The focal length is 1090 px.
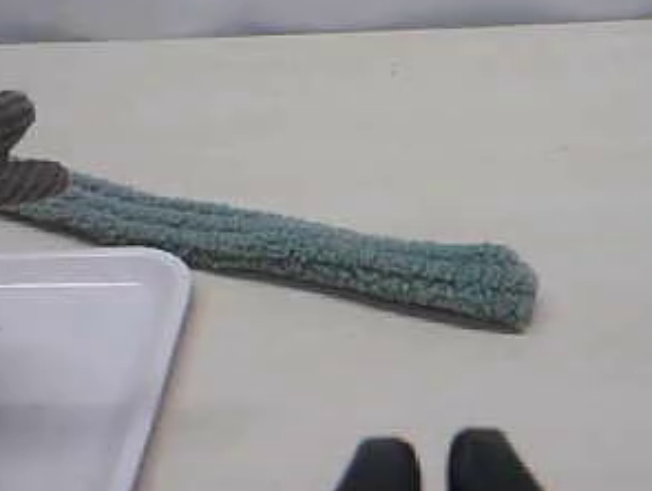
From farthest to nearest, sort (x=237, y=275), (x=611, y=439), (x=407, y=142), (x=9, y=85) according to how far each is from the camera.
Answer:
(x=9, y=85) > (x=407, y=142) > (x=237, y=275) > (x=611, y=439)

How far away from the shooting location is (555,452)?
14.72 inches

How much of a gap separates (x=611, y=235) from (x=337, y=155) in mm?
153

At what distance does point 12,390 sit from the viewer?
426 millimetres

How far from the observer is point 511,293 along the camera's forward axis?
1.401ft

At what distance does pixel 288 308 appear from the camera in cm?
45.6

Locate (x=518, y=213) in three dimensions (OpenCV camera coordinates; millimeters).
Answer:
(90, -15, 503)

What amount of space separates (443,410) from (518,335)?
52mm

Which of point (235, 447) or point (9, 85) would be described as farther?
point (9, 85)

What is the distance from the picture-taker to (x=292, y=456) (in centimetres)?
38.4

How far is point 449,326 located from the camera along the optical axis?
43.8 centimetres

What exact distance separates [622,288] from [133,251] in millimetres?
214

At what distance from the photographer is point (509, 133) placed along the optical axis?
1.855 feet

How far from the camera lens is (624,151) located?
1.773ft

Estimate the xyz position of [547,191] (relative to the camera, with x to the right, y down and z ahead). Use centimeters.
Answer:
(10.6, -2.6, 51.7)

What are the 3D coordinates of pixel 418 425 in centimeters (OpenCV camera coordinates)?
(3.4, 6.5, 39.1)

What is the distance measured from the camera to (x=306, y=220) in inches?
20.20

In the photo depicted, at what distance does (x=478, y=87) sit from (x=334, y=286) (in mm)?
206

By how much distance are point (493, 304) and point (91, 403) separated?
15.9 centimetres

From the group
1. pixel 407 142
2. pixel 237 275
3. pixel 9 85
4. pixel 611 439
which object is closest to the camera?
pixel 611 439

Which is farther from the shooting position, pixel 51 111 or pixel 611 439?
pixel 51 111

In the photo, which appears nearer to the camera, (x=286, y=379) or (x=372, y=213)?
(x=286, y=379)

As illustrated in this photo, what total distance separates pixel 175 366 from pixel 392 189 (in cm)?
15.3
